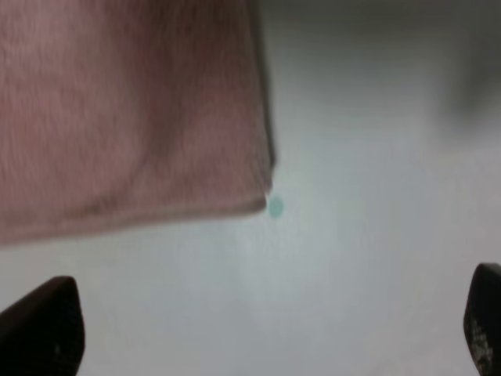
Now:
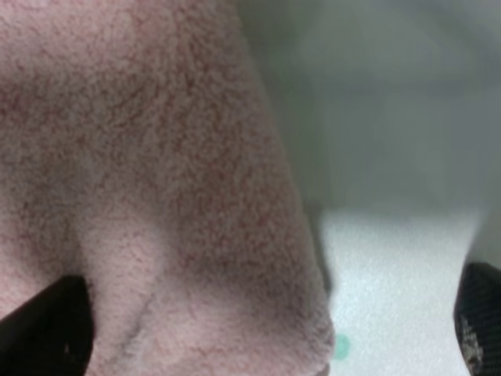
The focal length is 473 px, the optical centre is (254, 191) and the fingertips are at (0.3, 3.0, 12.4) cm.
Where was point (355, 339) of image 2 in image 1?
[288, 203]
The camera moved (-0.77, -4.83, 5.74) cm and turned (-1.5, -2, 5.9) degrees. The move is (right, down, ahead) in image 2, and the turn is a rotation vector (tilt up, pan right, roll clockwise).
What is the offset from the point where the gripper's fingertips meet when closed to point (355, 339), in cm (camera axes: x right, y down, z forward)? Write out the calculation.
Same point in image 1: (288, 203)
Lens distortion: small
Corrected for the turn = (288, 203) rotated by (1.5, 2, -5.9) degrees = (305, 186)
Shift in y = 186 - 339 = -153 px
Pixels from centre = 186 - 191 = -5 px
Depth = (focal length * move down - pixels from centre * move ahead) / shift = (473 * (-4.83) - (-5) * 5.74) / (-153) = (-2284.59 - (-28.7)) / (-153) = -2255.89 / (-153) = 14.7 cm
Right of the camera = (x - centre x) * depth / focal length = (355 - 254) * 14.7 / 473 = 3.1 cm
Down from the camera = (y - centre y) * depth / focal length = (339 - 191) * 14.7 / 473 = 4.6 cm
Offset = (right, down, depth) - fingertips = (3.1, 4.6, 14.7) - (0.3, 3.0, 12.4) = (2.8, 1.6, 2.3) cm
If I closed now, would that point be between the fingertips? no
